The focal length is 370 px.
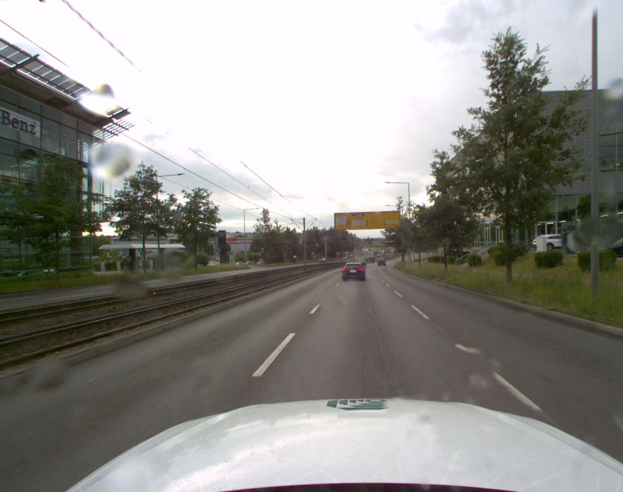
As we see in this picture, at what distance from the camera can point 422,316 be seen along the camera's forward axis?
9.64 meters

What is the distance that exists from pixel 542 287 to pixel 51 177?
32.0 m

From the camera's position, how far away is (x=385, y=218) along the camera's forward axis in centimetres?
5507

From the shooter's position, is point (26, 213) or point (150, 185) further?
point (150, 185)

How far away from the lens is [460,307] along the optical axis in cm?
1126

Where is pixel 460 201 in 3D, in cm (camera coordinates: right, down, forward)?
(689, -202, 1620)

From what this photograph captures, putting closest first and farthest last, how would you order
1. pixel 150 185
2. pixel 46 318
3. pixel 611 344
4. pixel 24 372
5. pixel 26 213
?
pixel 24 372, pixel 611 344, pixel 46 318, pixel 26 213, pixel 150 185

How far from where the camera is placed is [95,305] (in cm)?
1351

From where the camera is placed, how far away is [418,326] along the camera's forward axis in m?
8.22

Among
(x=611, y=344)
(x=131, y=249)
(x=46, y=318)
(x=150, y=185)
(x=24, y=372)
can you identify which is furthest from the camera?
(x=131, y=249)

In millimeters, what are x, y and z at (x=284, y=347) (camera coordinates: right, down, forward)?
(-449, 1799, 6603)

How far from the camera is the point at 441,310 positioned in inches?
426

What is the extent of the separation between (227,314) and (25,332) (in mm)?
4525

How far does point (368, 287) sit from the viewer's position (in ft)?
68.1

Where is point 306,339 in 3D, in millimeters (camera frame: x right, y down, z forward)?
(-59, 1823, 7250)

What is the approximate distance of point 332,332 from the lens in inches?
305

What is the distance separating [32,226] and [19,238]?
1.09 meters

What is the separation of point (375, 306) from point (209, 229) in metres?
42.5

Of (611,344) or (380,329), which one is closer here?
(611,344)

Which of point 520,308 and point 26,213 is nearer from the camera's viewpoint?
point 520,308

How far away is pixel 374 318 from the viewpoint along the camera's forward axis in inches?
379

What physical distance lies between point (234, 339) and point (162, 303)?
905 centimetres

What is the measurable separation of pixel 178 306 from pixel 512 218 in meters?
13.6
